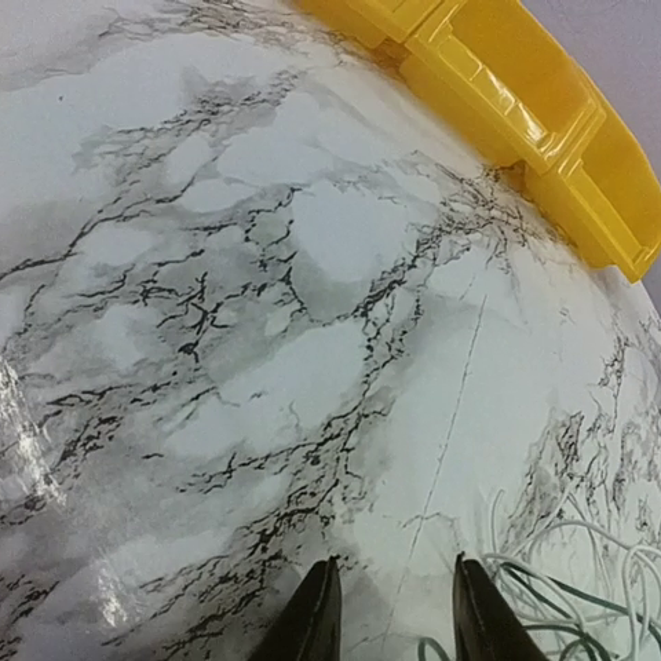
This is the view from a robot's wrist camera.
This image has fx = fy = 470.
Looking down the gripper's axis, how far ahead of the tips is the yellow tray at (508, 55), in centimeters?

36.8 centimeters

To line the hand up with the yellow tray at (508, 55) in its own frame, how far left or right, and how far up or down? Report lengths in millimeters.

102 millimeters to the right and 171 millimeters up

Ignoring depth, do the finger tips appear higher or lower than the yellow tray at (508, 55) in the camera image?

lower

